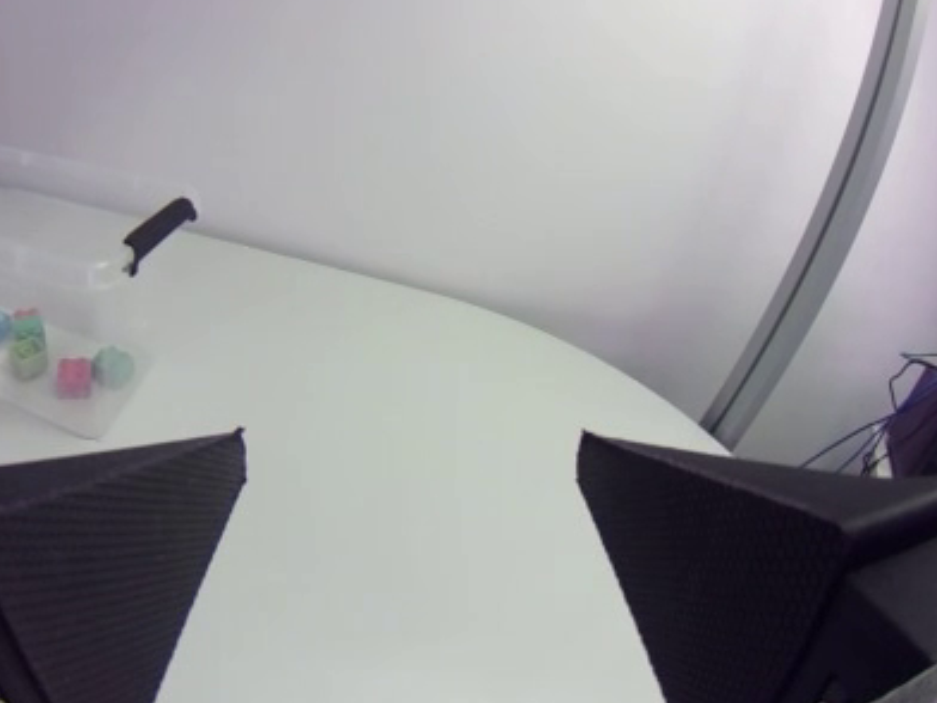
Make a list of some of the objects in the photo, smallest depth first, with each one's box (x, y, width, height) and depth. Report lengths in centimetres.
- green toy block: [10, 308, 35, 36]; 32.7 cm
- green toy block: [10, 337, 38, 43]; 34.9 cm
- pink toy block: [55, 359, 36, 40]; 35.9 cm
- green toy block: [91, 347, 43, 43]; 38.6 cm

